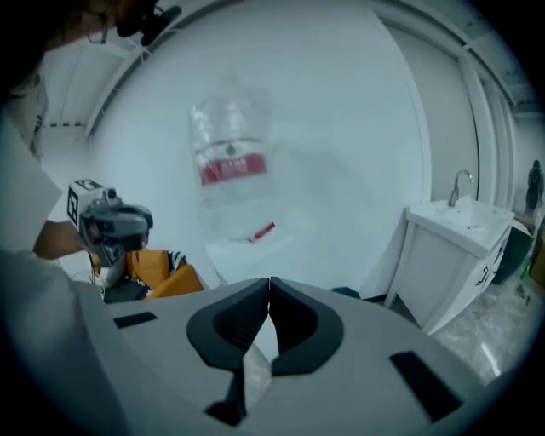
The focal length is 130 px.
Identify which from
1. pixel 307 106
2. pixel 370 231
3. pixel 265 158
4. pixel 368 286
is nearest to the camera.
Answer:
pixel 265 158

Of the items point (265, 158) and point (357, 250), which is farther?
point (357, 250)

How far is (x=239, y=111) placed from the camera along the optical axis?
30.2 centimetres

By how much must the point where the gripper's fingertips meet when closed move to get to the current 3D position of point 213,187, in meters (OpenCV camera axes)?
(-0.160, -0.129, 0.225)

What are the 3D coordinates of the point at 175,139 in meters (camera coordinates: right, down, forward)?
(-0.643, -0.500, 0.648)

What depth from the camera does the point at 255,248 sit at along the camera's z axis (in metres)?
0.399

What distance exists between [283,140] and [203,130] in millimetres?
395

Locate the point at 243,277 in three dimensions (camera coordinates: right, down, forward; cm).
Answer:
(-8.1, 16.2, 31.3)

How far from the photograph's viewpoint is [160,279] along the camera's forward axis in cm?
72.4

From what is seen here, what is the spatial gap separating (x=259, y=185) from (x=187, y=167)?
63.2cm

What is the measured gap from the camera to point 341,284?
753 millimetres

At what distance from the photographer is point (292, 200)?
2.163 ft

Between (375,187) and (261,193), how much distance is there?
627mm

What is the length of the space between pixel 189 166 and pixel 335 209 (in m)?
0.891

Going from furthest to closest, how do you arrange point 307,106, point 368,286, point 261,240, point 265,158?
point 368,286 → point 307,106 → point 261,240 → point 265,158

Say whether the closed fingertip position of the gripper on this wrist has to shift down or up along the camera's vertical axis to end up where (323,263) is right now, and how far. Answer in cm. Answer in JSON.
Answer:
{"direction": "down", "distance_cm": 24.1}

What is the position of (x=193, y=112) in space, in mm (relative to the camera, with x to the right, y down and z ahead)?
(-258, -331, 308)

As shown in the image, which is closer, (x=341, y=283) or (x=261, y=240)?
(x=261, y=240)

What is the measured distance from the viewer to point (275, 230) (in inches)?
17.53

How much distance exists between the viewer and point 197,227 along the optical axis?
0.801 meters

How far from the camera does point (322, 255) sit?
0.717 m

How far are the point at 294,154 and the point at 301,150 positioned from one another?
0.143 feet

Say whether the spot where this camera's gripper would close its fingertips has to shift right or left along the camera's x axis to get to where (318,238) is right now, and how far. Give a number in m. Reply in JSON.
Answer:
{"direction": "right", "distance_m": 0.259}

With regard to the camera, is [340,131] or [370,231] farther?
[370,231]

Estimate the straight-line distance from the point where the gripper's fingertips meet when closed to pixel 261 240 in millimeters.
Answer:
314

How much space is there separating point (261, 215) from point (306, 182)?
352mm

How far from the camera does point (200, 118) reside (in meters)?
0.307
